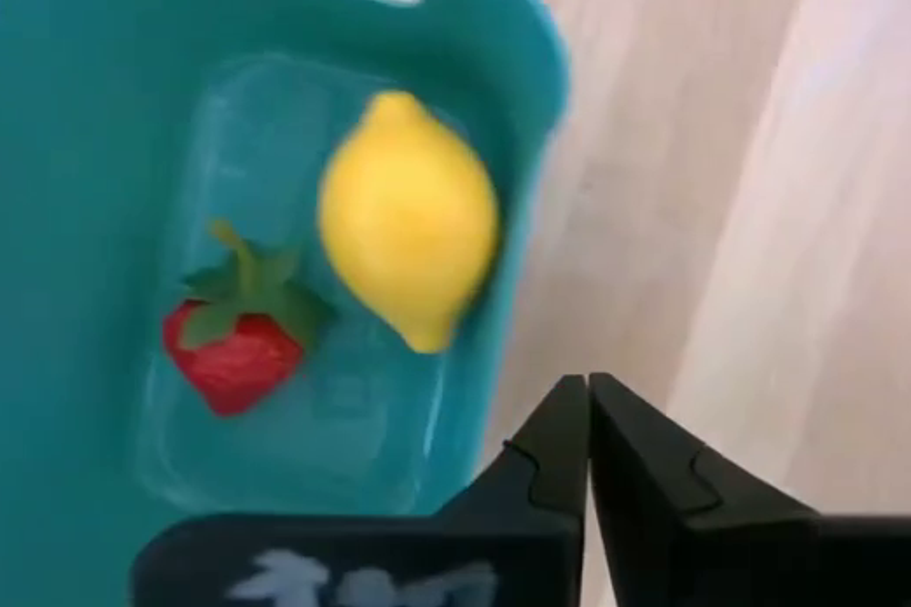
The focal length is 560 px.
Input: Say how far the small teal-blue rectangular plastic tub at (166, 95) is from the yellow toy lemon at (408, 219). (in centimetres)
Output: about 7.6 centimetres
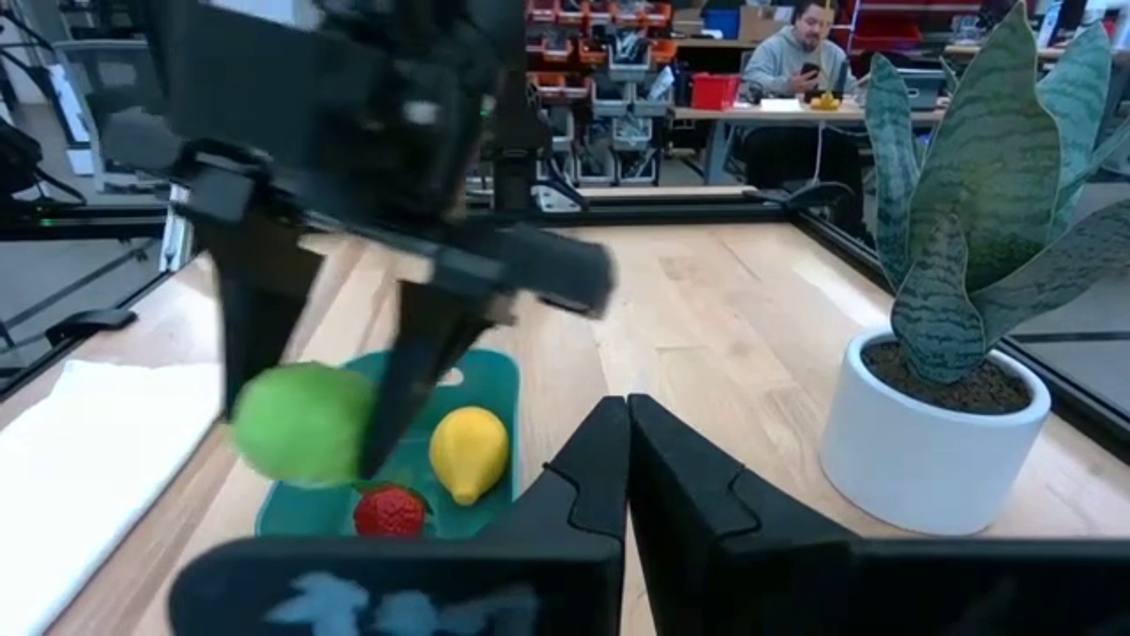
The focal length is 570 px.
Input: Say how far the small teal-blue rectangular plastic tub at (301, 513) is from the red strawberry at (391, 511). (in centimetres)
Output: about 4.5 centimetres
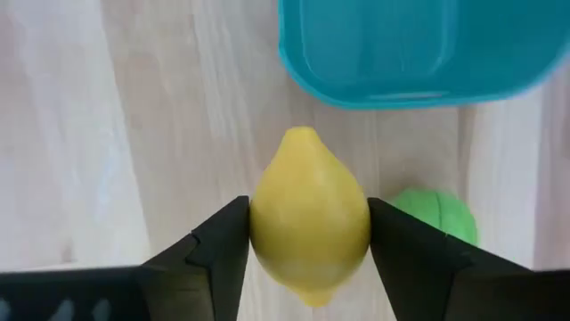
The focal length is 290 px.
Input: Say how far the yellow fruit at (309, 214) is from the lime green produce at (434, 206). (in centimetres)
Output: about 8.1 centimetres
